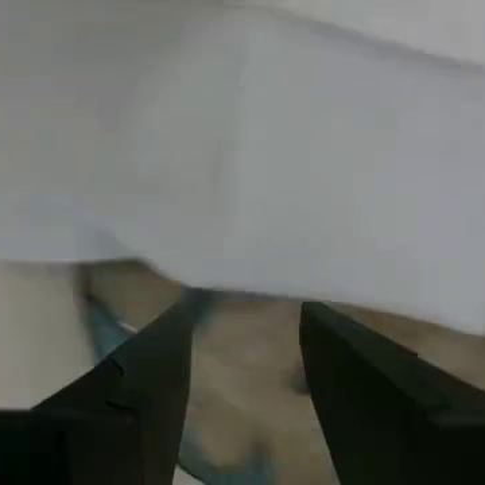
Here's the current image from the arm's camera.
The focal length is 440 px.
Compute the distance between the fingertips and the beige-blue bowl at 241,371.
[A] 9.2 cm [B] 13.6 cm
-> A
